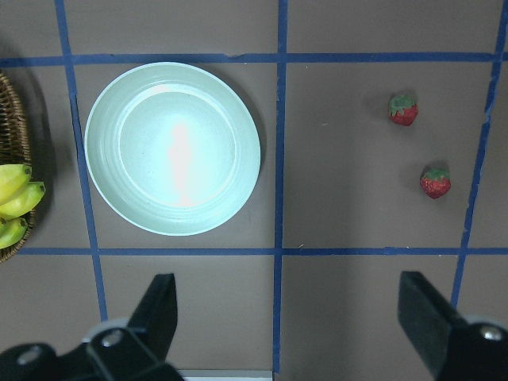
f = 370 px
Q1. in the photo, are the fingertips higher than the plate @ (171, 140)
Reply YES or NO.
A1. NO.

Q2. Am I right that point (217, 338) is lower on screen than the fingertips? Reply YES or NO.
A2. YES.

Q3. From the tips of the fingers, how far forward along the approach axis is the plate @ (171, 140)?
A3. 11.2 in from the fingertips.

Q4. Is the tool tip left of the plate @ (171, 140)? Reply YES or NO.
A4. NO.

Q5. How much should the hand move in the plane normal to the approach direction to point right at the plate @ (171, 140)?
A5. It's 4.8 in to the left and 1.5 in up in the gripper's frame.

